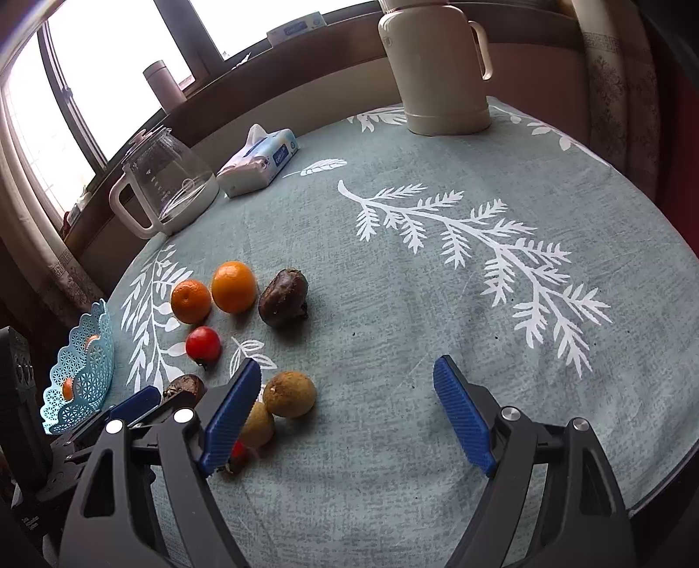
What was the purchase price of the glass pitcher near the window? The purchase price of the glass pitcher cannot be determined from the photo.
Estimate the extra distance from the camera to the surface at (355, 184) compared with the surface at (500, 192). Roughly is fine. The additional distance from the camera to the surface at (355, 184), beyond the surface at (500, 192), is 8 centimetres.
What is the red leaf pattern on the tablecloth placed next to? The leaf pattern on the tablecloth is white, not red.
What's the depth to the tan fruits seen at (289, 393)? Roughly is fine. Along the camera's viewing axis, the tan fruits seen at (289, 393) is 13 centimetres out.
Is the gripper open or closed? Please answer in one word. Open
